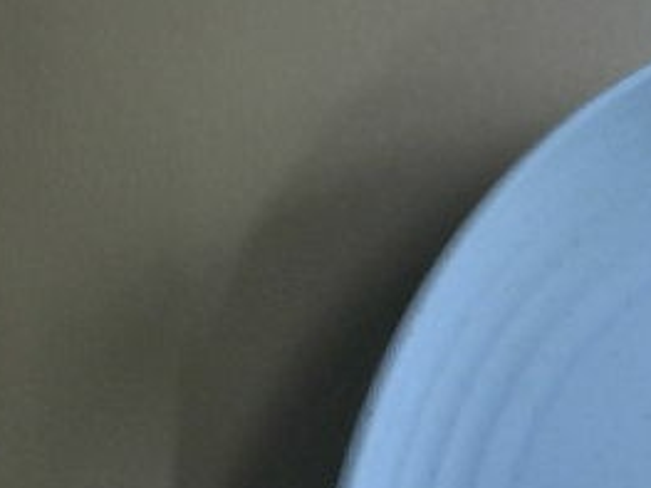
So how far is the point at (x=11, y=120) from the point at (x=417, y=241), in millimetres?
approx. 76 millimetres

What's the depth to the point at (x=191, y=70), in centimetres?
approx. 20.0 centimetres

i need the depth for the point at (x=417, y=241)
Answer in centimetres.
approx. 21.6 centimetres

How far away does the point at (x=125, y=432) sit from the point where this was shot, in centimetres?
approx. 19.8 centimetres

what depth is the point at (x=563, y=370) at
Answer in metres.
approx. 0.222 metres

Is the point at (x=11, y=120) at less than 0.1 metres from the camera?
no

